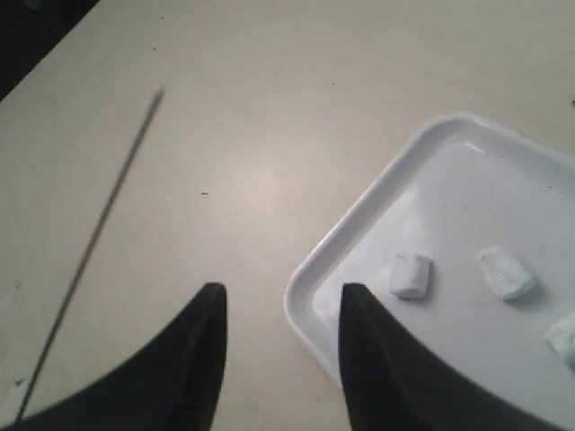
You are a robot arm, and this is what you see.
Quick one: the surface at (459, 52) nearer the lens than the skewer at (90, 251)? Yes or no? Yes.
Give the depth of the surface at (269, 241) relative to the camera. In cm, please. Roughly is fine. It's about 35 cm away.
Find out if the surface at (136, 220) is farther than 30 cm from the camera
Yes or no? Yes.
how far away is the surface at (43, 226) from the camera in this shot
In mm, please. 497 mm.
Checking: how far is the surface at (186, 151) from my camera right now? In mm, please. Roughly 444 mm.
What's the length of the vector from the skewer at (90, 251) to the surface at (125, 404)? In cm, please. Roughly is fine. It's about 42 cm.
